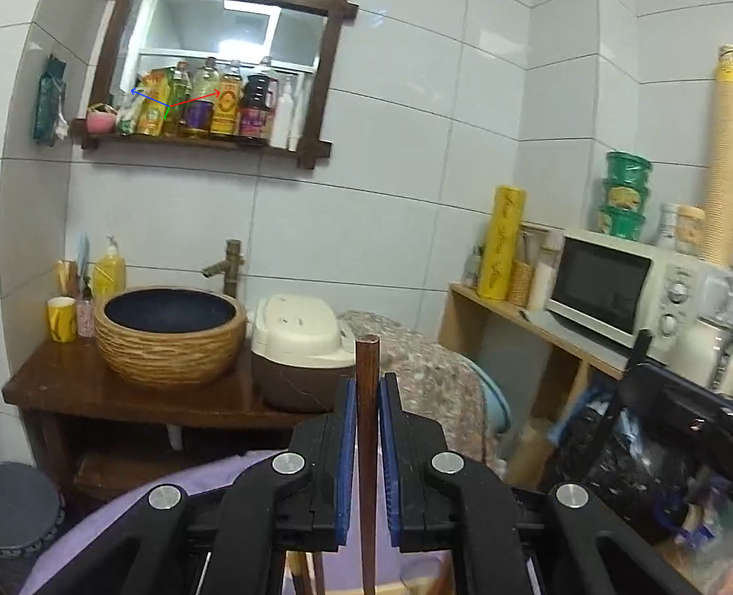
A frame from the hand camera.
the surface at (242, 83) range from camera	92.6 cm
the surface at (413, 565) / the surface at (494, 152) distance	134.4 cm
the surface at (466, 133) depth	126.4 cm
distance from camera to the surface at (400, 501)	7.1 cm
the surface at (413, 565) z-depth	27.7 cm
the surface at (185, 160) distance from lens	101.2 cm
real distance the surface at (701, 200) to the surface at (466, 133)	82.0 cm
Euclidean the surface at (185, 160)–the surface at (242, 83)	27.0 cm
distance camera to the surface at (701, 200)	85.5 cm
